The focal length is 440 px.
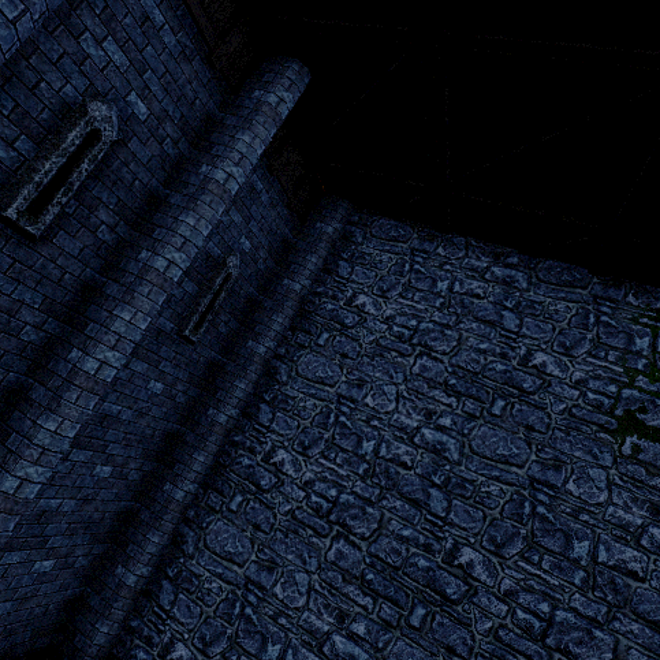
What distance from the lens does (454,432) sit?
7598mm

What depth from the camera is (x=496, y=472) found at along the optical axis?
720 centimetres

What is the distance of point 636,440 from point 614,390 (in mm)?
824

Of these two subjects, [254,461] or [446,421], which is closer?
[446,421]

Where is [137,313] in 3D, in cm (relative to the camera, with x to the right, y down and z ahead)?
(-244, -22, 562)

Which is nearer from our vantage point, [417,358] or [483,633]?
[483,633]

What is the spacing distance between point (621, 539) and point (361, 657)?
4231mm

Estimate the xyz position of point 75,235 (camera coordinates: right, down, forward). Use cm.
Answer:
(-309, -116, 536)

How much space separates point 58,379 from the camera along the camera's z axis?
540 centimetres

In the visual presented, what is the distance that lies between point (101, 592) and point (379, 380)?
19.7 feet

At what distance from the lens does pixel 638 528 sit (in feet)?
21.2

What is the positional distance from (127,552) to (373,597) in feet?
14.2

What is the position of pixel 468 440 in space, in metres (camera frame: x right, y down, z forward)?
(2.36, 1.87, 7.49)

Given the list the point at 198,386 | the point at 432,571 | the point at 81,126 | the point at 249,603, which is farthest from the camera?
the point at 198,386

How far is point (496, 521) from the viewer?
696 cm

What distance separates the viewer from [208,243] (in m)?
7.39

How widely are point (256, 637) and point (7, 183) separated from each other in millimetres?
7282

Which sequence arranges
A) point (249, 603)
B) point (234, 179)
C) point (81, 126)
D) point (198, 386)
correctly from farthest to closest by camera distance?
point (198, 386) > point (249, 603) > point (234, 179) > point (81, 126)

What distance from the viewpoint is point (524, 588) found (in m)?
6.56

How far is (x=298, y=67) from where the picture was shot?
6.61 meters

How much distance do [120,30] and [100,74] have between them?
56 cm

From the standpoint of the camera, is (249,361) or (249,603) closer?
(249,603)

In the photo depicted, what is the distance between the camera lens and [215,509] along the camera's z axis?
8.18 metres
